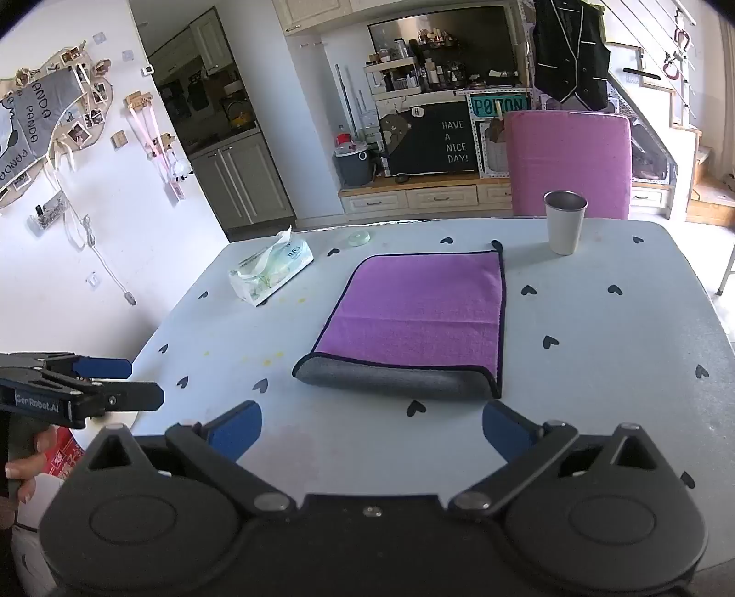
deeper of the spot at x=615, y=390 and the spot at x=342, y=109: spot at x=342, y=109
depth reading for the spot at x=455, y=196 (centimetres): 217.1
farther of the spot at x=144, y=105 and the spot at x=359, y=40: spot at x=359, y=40
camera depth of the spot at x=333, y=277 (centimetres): 70.2
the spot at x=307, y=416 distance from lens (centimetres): 46.9
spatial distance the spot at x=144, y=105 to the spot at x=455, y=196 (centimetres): 191.8
